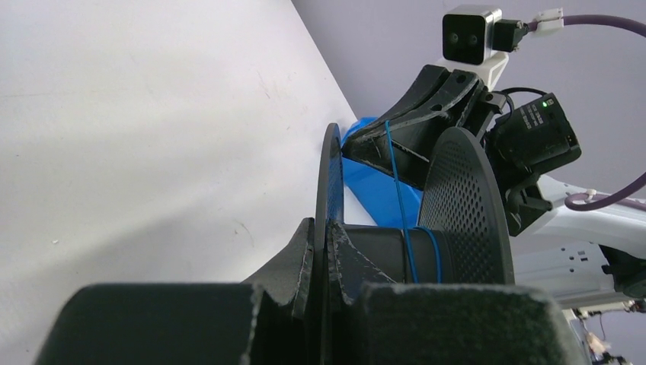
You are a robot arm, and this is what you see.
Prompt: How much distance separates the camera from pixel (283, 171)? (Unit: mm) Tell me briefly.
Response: In camera coordinates, pixel (283, 171) has a depth of 542mm.

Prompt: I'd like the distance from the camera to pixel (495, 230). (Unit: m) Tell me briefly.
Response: Along the camera's viewing axis, pixel (495, 230) is 0.128m out.

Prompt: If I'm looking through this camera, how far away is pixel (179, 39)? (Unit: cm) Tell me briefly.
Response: Pixel (179, 39) has a depth from the camera of 47.5cm.

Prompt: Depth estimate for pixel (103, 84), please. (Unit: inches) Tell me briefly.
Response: The camera sees pixel (103, 84) at a depth of 14.3in.

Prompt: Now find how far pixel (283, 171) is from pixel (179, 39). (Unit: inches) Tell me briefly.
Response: The distance from pixel (179, 39) to pixel (283, 171) is 9.6in.

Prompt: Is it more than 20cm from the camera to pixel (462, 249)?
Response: No.

